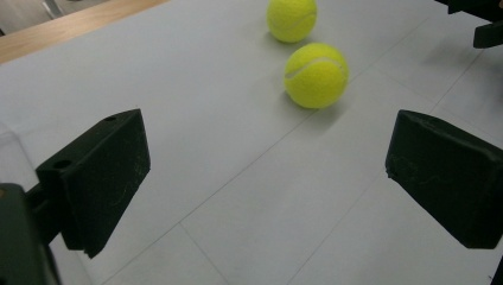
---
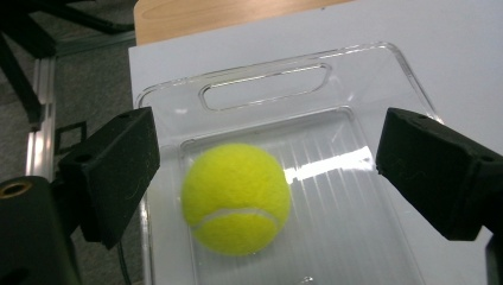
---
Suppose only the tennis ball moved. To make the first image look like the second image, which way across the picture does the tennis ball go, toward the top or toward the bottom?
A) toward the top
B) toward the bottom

B

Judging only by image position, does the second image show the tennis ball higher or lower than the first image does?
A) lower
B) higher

A

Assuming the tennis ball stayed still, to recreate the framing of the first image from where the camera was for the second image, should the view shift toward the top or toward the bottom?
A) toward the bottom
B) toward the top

A

